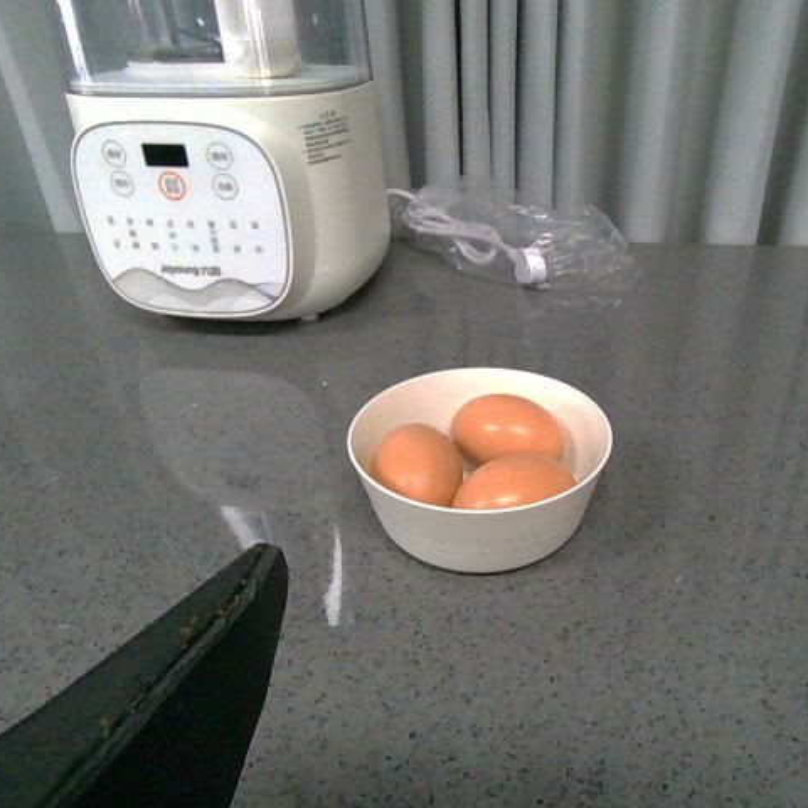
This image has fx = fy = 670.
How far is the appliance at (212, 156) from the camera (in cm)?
46.9
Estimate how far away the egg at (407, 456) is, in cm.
31.7
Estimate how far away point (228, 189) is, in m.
0.438
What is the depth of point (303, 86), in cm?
43.9
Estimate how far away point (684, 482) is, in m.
0.349
